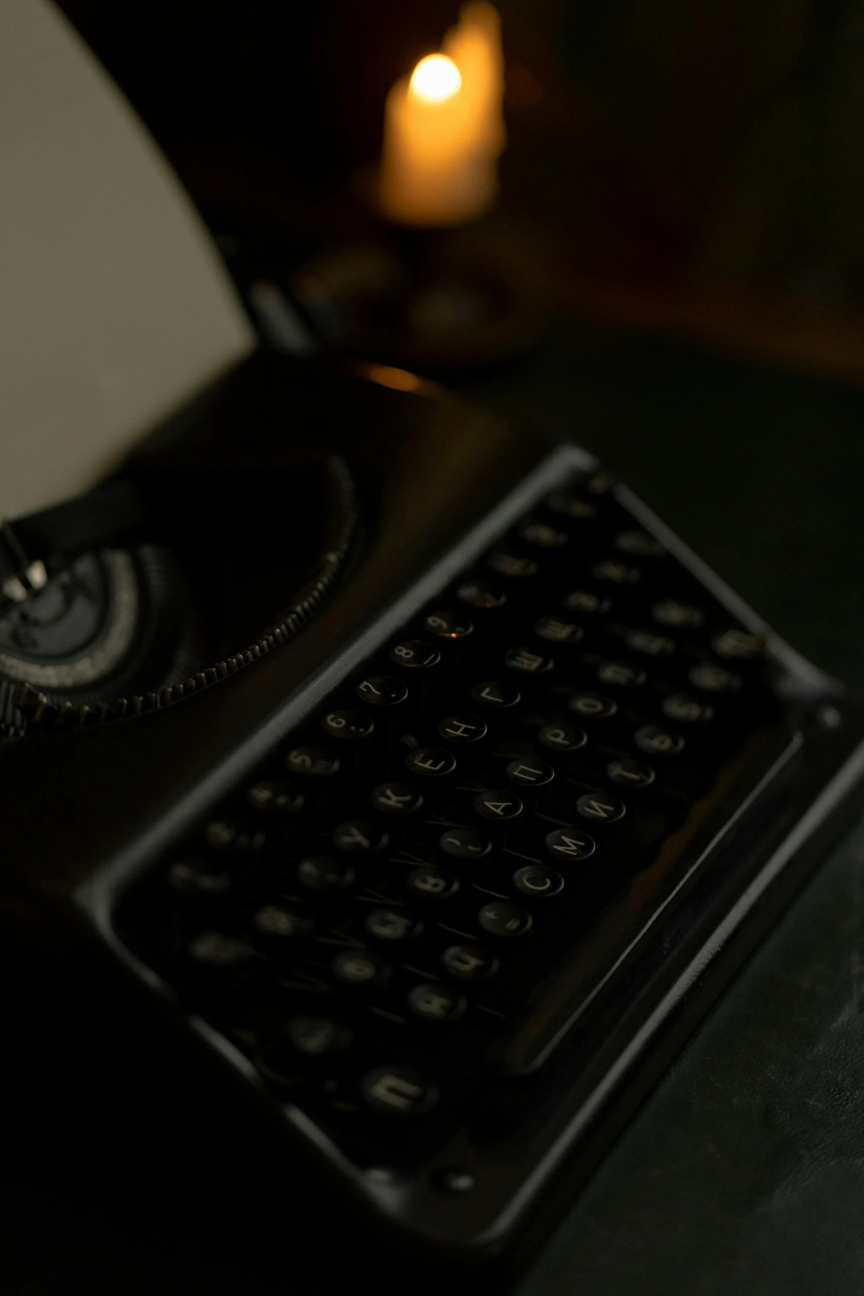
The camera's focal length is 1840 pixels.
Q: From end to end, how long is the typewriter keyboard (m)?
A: In real life, the typewriter keyboard is about 0.233 m long.
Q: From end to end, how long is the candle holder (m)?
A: In real life, the candle holder is about 0.133 m long.
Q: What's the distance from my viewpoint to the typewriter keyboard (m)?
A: From the lens, the typewriter keyboard is about 0.632 m away.
